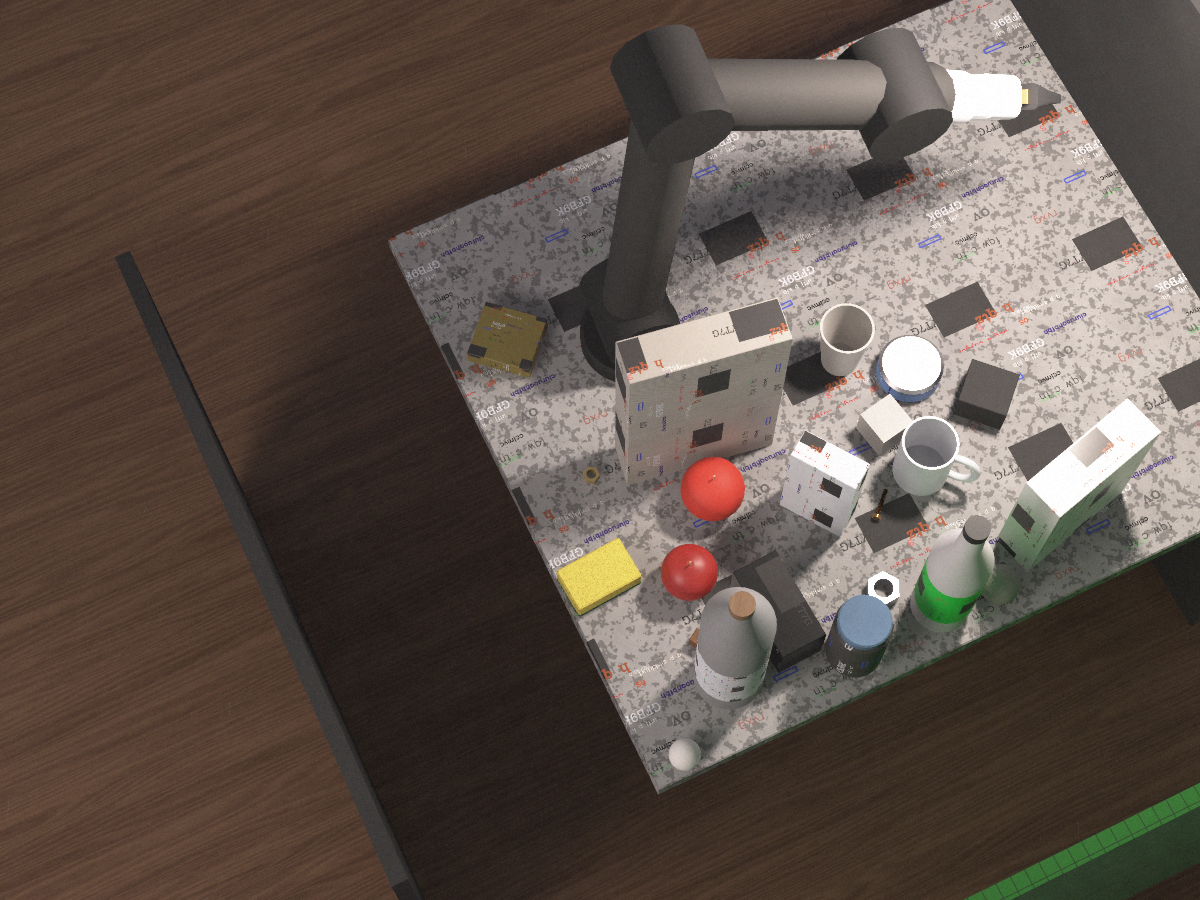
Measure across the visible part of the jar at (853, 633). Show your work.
Physical size ≈ 6.9 cm
Opposite edges: (832, 624), (885, 647)
Apparent size = sqrt((885 - 832)^2 + (647 - 624)^2) = 58 px
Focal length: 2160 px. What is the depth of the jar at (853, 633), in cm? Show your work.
Depth = focal length * physical size / apparent size = 2160 * 6.9 / 58 = 257.0 cm
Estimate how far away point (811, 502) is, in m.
2.717
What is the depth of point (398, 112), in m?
3.738
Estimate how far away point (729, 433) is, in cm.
272.8
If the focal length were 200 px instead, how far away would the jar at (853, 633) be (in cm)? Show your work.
Depth = focal length * physical size / apparent size = 200 * 6.9 / 58 = 23.8 cm
